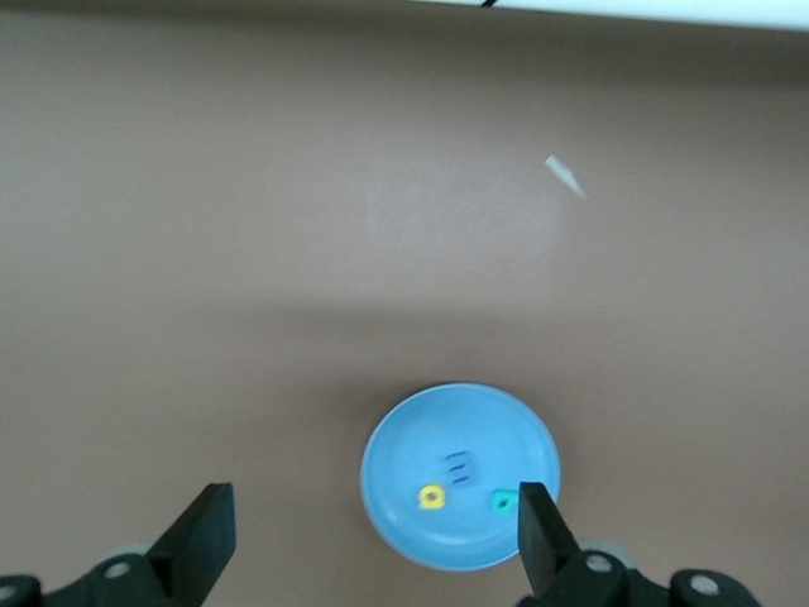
Prompt: What is the distance that the fingertips are from the blue plate @ (x=417, y=443) in inches?
Response: 13.8 inches.

